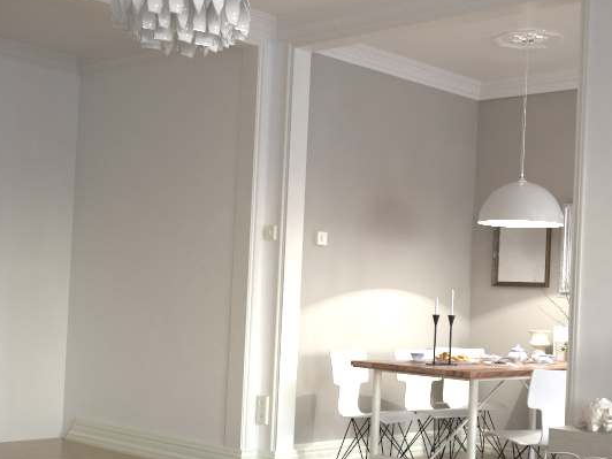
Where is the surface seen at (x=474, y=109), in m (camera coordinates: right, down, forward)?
(1.29, -0.91, 7.82)

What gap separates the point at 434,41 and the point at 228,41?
4.15 metres

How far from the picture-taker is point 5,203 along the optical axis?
722cm

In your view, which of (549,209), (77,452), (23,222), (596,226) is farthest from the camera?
(23,222)

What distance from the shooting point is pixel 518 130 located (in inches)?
298

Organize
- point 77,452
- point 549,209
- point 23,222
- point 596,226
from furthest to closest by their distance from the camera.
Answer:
1. point 23,222
2. point 77,452
3. point 549,209
4. point 596,226

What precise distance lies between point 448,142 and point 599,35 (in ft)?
9.31

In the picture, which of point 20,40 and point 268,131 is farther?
point 20,40

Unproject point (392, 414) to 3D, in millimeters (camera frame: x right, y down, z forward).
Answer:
(524, 1117, 6091)

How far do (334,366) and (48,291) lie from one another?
2.42 meters

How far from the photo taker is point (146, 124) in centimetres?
703

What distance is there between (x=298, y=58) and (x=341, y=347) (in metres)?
1.90

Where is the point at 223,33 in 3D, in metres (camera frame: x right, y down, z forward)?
(-0.21, -0.49, 2.62)

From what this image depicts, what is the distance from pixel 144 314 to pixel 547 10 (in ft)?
10.6

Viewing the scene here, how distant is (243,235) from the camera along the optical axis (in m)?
6.23

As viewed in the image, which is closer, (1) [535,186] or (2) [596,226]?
(2) [596,226]

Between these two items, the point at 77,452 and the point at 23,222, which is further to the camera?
the point at 23,222

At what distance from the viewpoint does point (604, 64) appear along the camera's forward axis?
473cm

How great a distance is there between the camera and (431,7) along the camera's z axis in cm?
548

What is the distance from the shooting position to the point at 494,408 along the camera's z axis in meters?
6.94

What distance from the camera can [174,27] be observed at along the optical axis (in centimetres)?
272

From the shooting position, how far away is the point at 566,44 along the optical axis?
6501 mm

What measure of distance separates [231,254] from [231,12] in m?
3.80
